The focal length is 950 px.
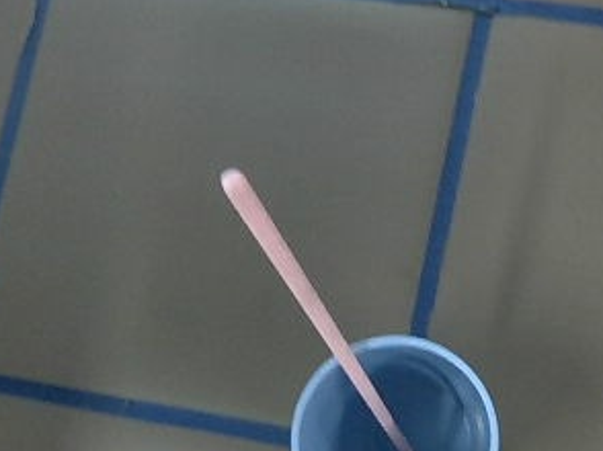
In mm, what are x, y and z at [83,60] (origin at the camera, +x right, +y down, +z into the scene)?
(-117, -88, 539)

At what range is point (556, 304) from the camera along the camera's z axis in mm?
451

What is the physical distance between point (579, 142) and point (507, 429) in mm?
146

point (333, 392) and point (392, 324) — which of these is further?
point (392, 324)

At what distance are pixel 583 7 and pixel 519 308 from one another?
0.517 feet

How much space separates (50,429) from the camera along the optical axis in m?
0.50

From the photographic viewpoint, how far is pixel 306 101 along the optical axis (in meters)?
0.50

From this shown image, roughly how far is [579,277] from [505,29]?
0.13 meters

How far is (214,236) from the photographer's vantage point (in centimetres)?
50.0

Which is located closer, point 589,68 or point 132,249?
point 589,68

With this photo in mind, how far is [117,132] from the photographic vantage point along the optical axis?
0.53 metres

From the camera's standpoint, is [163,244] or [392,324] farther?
[163,244]

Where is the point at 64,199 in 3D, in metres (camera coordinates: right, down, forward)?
(-0.124, -0.013, 0.524)

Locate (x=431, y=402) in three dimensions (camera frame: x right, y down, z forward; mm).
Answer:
(62, 85, 450)

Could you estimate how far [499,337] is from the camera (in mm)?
455

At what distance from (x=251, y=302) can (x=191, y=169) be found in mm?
78

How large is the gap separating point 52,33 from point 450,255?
0.25m

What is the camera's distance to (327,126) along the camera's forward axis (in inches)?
19.62

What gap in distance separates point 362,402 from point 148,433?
0.391 ft

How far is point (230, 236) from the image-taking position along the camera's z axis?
1.635 ft

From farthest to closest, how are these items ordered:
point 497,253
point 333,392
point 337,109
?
point 337,109 > point 497,253 > point 333,392

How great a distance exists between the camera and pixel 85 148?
52.8 cm

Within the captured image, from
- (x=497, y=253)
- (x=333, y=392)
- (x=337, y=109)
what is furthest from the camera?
(x=337, y=109)
